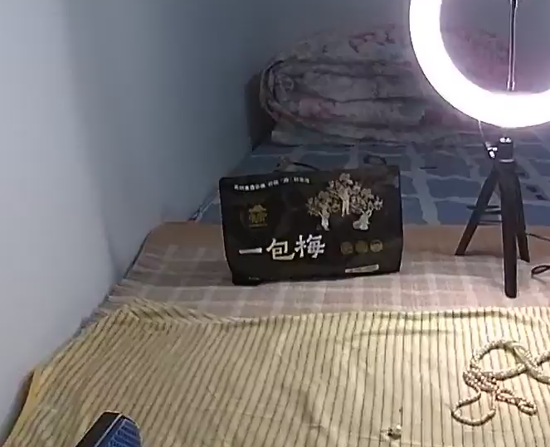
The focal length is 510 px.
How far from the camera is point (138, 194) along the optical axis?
0.793 metres

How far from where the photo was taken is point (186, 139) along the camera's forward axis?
3.237 ft

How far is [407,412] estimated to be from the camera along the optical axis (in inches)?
17.07

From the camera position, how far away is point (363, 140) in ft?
4.531

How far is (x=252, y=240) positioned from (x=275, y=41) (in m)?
1.292

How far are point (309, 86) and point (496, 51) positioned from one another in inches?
20.09

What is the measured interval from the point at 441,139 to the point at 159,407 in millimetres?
1127

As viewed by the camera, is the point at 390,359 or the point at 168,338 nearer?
the point at 390,359

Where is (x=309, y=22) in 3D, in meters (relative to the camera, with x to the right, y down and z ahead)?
(0.107, -0.722, 1.738)

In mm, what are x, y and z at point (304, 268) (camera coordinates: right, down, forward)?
(38, 59, 677)

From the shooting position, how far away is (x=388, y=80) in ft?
4.311

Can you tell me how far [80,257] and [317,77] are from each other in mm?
898

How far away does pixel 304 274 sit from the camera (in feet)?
2.224

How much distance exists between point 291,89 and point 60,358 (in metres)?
1.002

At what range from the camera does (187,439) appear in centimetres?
42.6

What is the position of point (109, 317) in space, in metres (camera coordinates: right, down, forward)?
(-0.205, 0.110, 0.598)

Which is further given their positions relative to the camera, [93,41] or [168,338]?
[93,41]

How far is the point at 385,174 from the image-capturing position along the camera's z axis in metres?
0.649

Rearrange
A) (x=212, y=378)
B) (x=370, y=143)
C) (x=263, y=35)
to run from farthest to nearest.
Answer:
(x=263, y=35) → (x=370, y=143) → (x=212, y=378)

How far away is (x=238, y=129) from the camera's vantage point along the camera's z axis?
134.7cm

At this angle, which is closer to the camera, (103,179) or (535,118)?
(535,118)

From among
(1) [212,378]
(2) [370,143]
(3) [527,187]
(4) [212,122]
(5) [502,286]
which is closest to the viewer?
(1) [212,378]

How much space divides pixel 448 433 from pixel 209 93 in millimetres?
907
